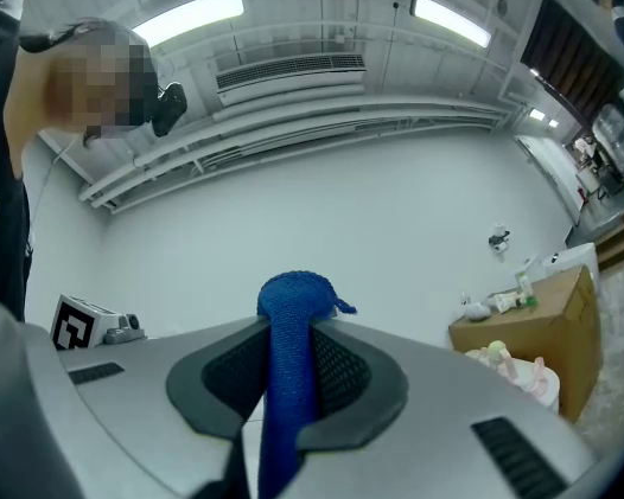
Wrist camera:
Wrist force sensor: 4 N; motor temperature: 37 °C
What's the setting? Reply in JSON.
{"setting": "indoor room with white walls and exposed ceiling pipes"}
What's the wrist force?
The wrist force reads 4 N.
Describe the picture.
A wide-angle view from a gripper shows blue fabric between its dark jaws, with a person at the left, a cardboard box at the right, and a white wall and lit ceiling behind.
Find the distance between the point at (411,158) and the camera. Round it.
around 1.7 metres
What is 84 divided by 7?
84 divided by 7 is 12.
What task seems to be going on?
The gripper seems to be picking up or moving a piece of blue fabric.
